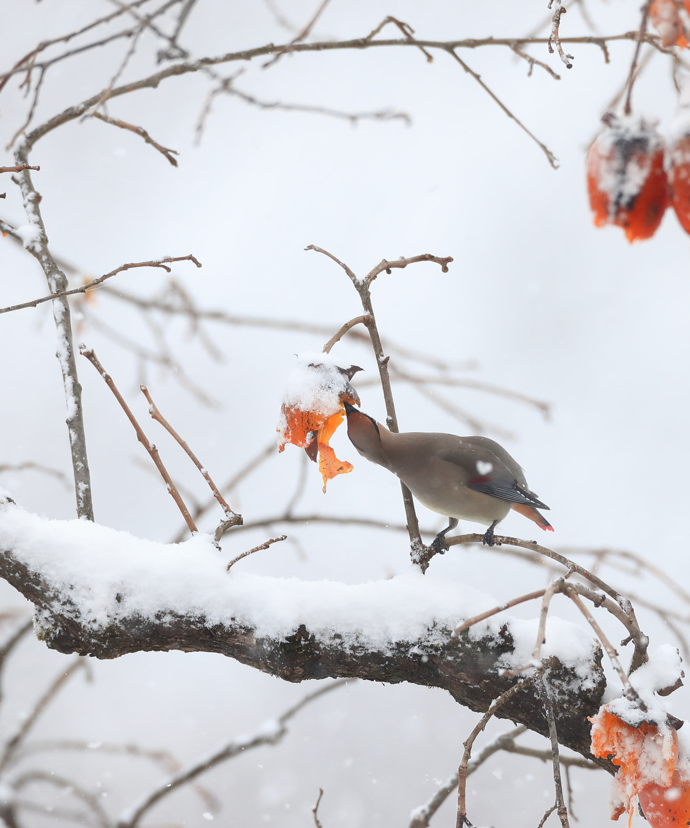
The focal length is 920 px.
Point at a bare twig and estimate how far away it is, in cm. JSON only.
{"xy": [313, 46], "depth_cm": 82.1}
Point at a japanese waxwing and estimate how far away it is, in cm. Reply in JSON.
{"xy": [449, 474], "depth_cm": 68.4}
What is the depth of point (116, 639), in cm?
59.7
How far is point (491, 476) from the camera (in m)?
0.72
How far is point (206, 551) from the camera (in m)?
0.63
